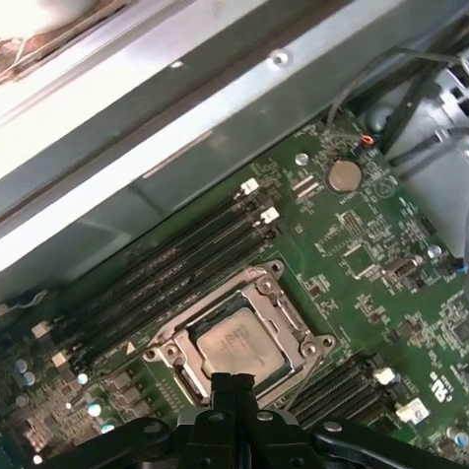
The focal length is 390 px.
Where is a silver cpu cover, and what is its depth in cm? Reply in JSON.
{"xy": [245, 327], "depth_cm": 23.3}
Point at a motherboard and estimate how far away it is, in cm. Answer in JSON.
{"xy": [304, 276], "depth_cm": 24.2}
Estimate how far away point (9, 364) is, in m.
0.241
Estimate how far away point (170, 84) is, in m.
0.094
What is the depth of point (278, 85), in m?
0.097
